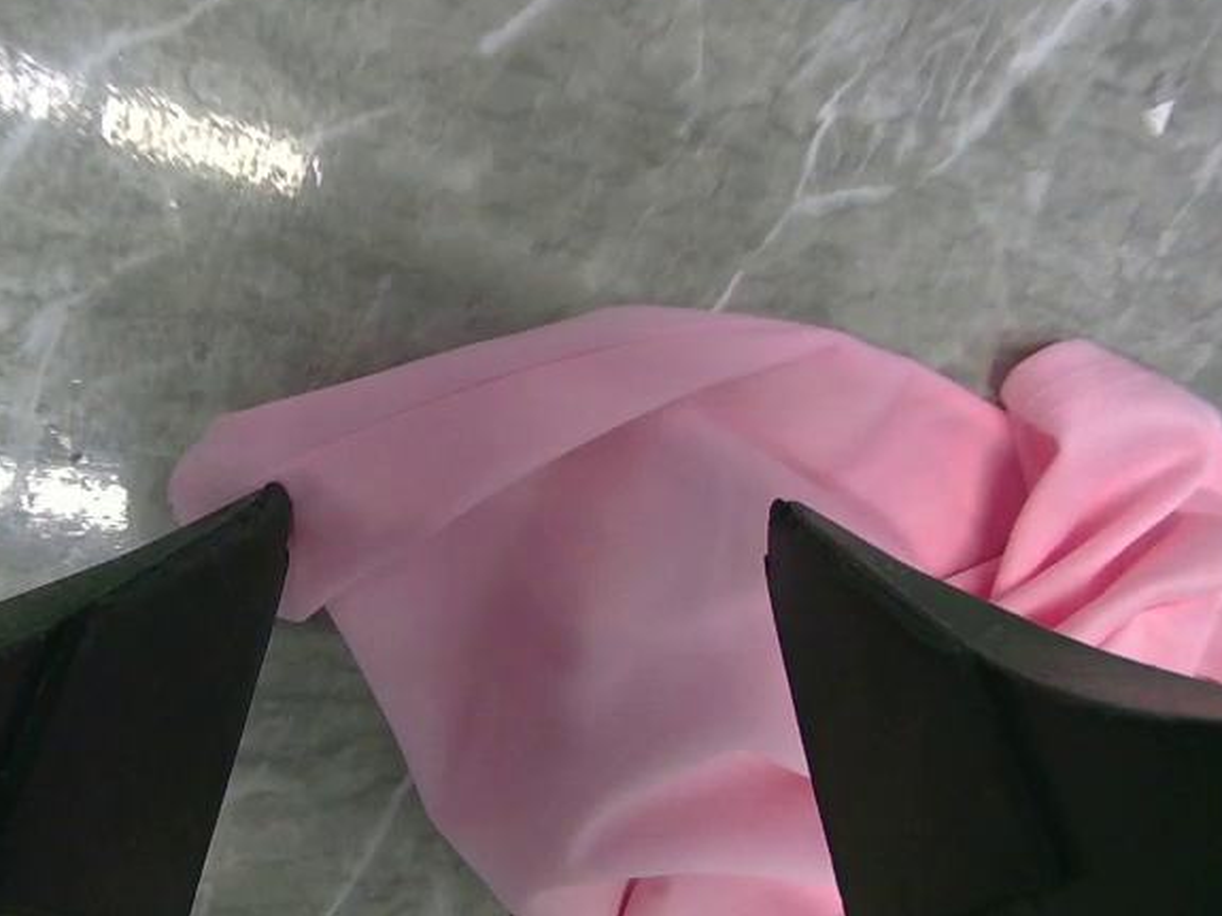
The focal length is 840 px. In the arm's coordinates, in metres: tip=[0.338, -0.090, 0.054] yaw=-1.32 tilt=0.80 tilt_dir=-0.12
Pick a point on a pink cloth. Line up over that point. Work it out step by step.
Pink cloth: at (534, 506)
Going straight down, the gripper lands at: (488, 483)
Error right in the picture ~ 0.013 m
Error up in the picture ~ -0.007 m
Picture right, in the arm's axes = (cos(yaw), sin(yaw)) = (cos(-1.32), sin(-1.32)) = (0.248, -0.969)
Picture up, in the arm's axes = (-sin(yaw), cos(yaw)) = (0.969, 0.248)
Move = error right * picture right + error up * picture up = 0.013 * (0.248, -0.969) + (-0.007) * (0.969, 0.248) = (-0.004, -0.014) m
Goal = tip + move = (0.338, -0.090) + (-0.004, -0.014) = (0.334, -0.104) m
Length of the move = sqrt((-0.004)**2 + (-0.014)**2) = 0.015 m
Lined up before the move (within 0.02 m)? 0.015 < 0.02, so yes
